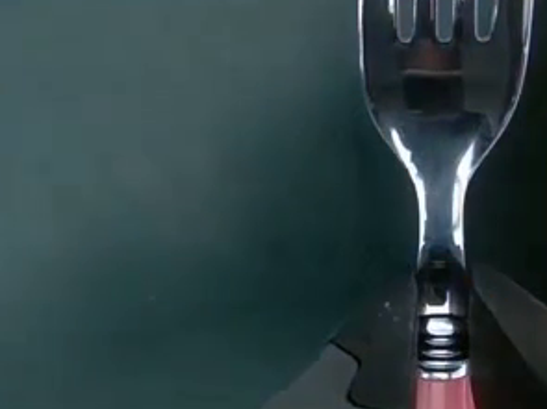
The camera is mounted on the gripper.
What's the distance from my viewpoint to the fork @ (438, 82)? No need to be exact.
11 cm

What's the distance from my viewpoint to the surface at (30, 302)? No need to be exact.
13 cm

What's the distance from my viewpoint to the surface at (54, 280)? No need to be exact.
13 cm

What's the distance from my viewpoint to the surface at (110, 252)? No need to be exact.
13 cm

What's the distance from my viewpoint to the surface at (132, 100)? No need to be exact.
13 cm

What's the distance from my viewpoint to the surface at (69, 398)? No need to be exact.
14 cm

